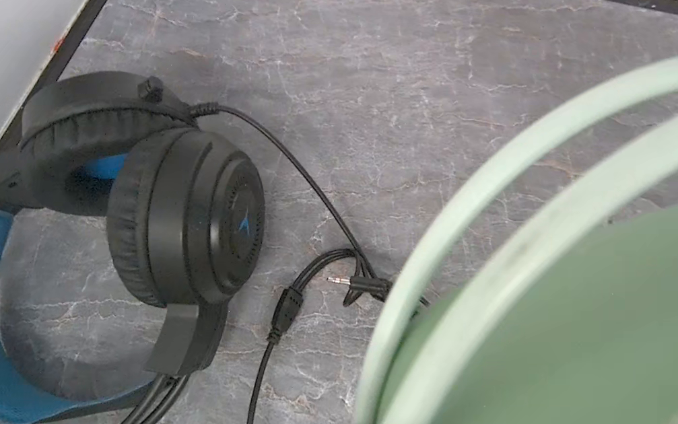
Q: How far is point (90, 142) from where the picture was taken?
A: 10.1 in.
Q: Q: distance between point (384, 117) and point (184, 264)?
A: 7.5 in.
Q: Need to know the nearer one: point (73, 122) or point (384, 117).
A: Point (73, 122).
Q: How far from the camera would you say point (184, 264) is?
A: 9.3 in.
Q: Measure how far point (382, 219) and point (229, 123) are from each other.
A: 5.6 in.
